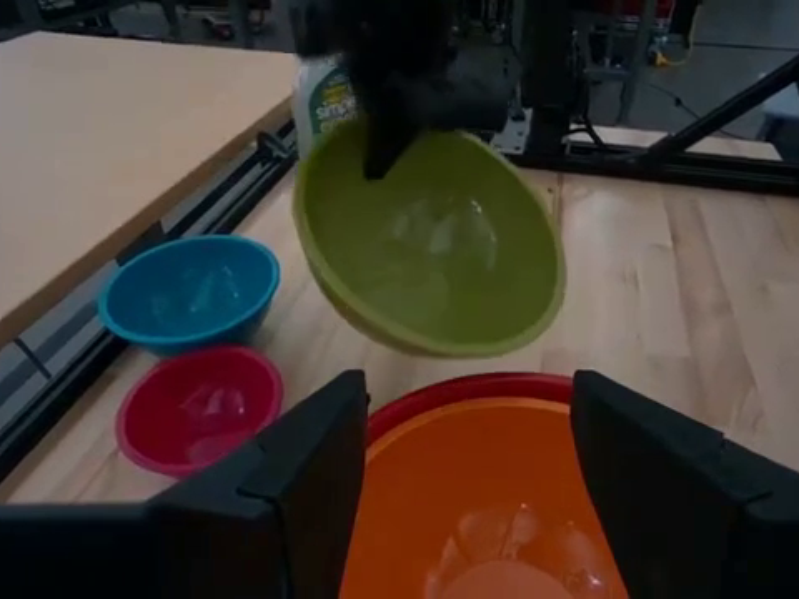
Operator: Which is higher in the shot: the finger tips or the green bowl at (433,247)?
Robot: the green bowl at (433,247)
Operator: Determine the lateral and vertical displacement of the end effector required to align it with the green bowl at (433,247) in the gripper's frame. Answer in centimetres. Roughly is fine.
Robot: left 1 cm, then down 4 cm
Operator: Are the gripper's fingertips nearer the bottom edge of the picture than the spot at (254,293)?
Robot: yes
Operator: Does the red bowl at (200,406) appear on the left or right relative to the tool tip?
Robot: left
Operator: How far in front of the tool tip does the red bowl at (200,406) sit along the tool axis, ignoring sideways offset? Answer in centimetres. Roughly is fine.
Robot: about 28 cm
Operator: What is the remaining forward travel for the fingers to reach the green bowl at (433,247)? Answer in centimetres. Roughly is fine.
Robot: about 28 cm
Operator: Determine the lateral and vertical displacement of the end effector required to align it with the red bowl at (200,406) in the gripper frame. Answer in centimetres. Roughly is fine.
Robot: left 20 cm, then down 17 cm
